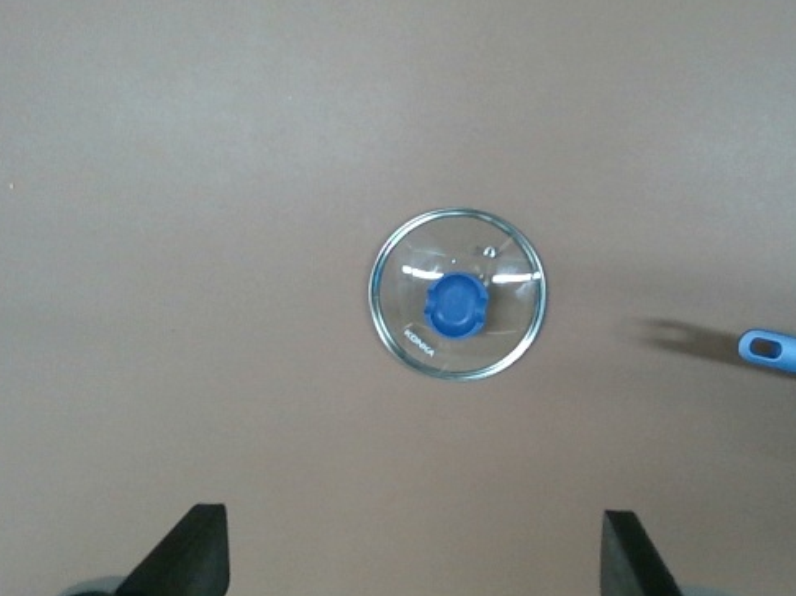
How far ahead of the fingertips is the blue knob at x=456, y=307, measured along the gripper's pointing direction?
16.3in
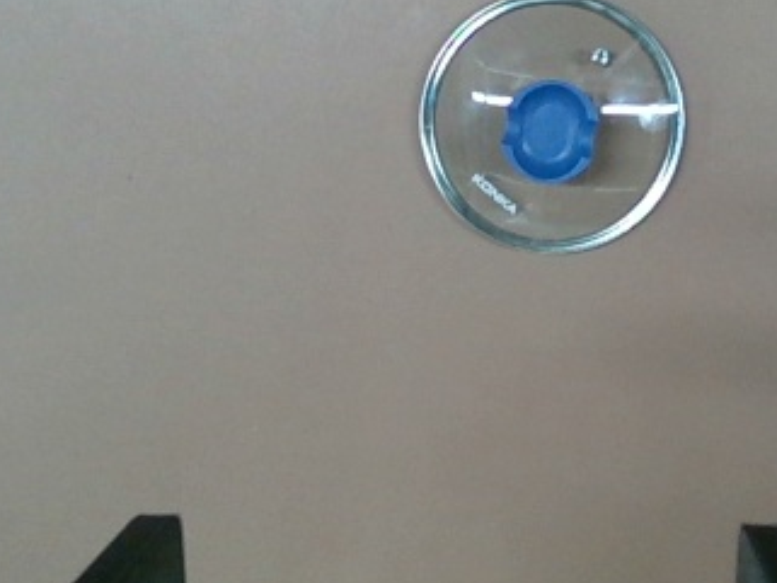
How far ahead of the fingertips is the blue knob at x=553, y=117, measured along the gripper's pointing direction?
16.1in
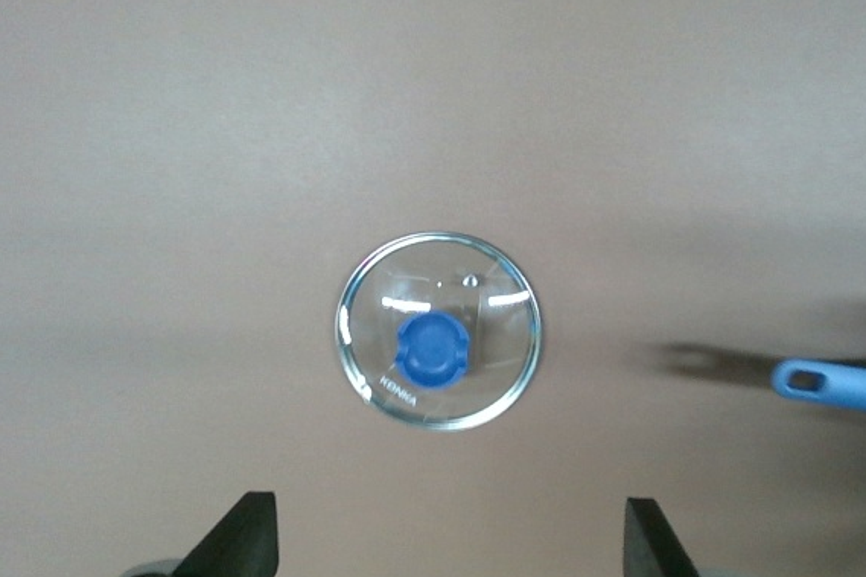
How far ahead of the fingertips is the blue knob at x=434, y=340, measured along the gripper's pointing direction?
11.4in
